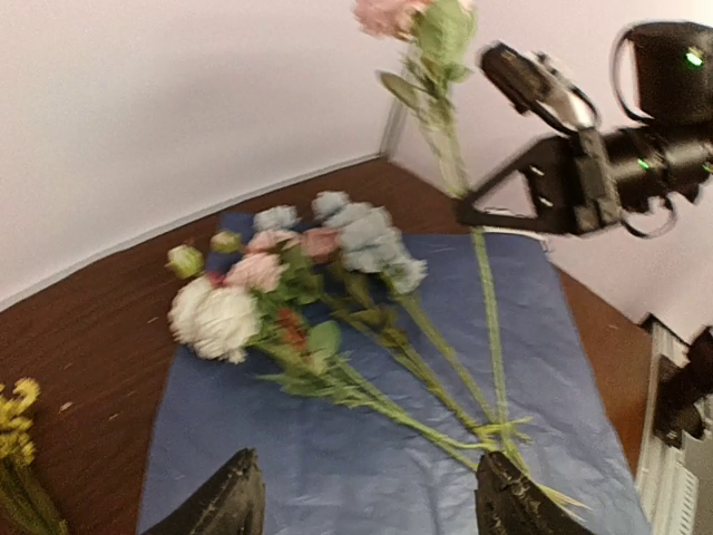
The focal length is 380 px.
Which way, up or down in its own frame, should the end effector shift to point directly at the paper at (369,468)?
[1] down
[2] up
[1] down
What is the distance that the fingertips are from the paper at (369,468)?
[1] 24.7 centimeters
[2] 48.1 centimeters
[1] 24.7 centimeters
